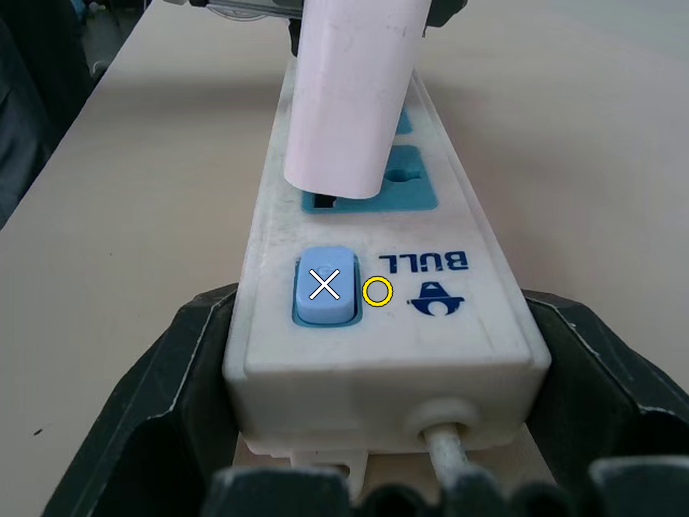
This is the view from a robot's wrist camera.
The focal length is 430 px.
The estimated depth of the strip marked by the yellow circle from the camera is eight centimetres.
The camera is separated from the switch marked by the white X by eight centimetres.
